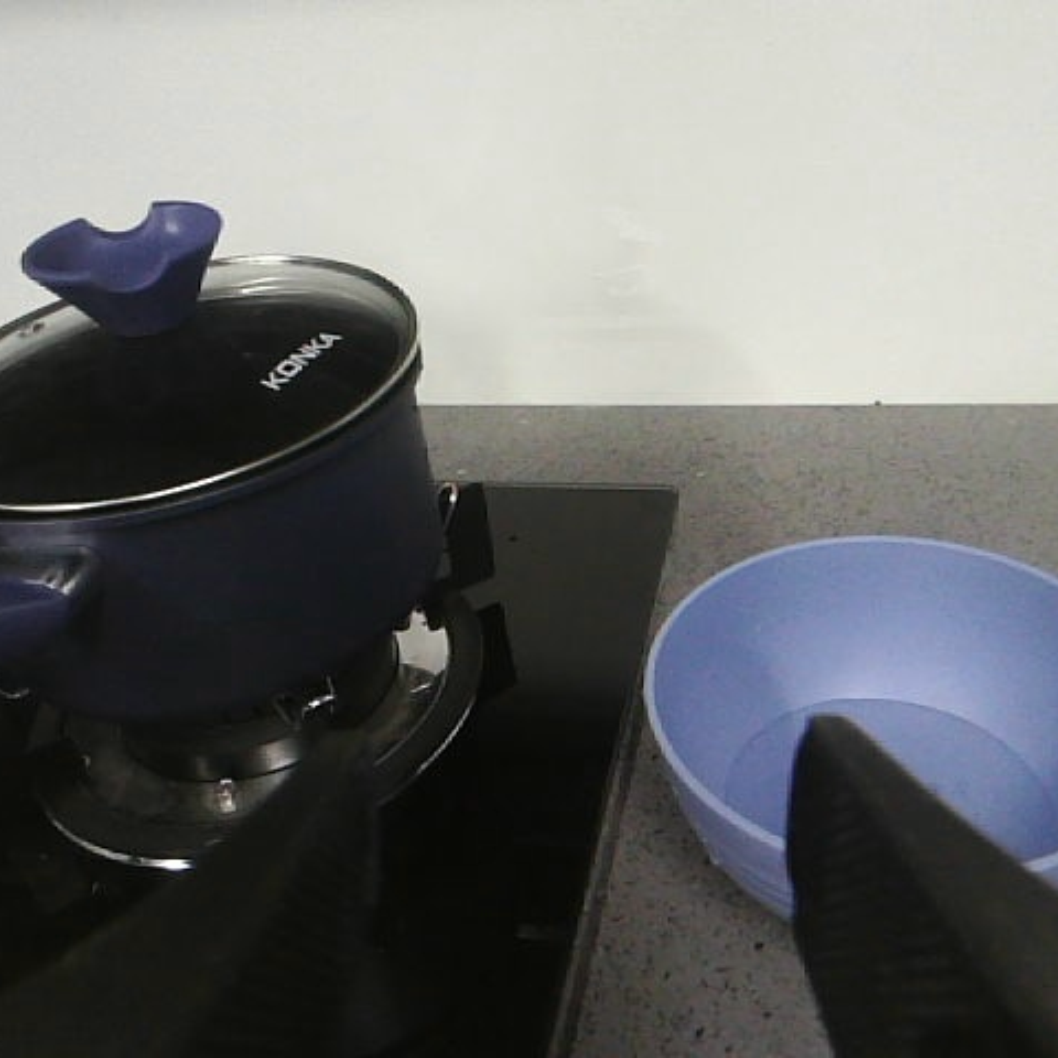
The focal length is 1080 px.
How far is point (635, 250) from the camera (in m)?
0.60
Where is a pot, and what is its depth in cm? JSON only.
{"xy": [170, 472], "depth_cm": 31.0}
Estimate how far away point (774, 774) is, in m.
0.38
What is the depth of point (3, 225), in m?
0.67
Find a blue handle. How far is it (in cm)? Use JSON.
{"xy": [135, 281], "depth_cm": 34.4}
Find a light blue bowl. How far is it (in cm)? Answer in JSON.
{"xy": [988, 673], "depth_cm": 36.9}
